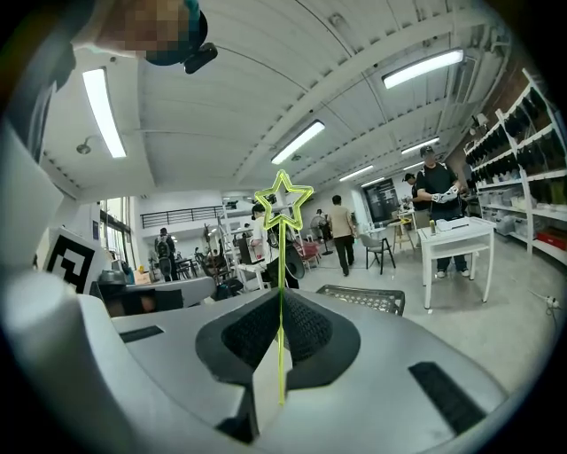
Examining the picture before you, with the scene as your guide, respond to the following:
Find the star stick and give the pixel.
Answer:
[282, 203]

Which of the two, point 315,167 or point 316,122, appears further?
point 315,167

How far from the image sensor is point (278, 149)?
2576 mm

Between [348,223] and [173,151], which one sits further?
[348,223]

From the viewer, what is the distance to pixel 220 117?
142.2cm

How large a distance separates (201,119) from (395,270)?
3801mm

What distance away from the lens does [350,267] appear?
2743mm

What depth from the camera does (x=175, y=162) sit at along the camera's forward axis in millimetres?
1949

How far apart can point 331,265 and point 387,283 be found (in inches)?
62.88

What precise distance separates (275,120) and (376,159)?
154.54 inches

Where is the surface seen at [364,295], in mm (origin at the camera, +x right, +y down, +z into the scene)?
(540, 475, 753)

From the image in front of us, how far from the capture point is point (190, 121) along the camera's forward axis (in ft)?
4.199

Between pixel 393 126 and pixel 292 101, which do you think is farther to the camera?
pixel 393 126

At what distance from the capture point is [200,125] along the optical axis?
142.8 cm

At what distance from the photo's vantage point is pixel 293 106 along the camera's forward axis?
1.531 m

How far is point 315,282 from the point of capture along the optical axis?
2554 mm

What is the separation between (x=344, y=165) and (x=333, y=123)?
2285mm

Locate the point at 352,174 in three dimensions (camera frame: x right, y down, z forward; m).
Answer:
(2.272, -1.679, 4.010)
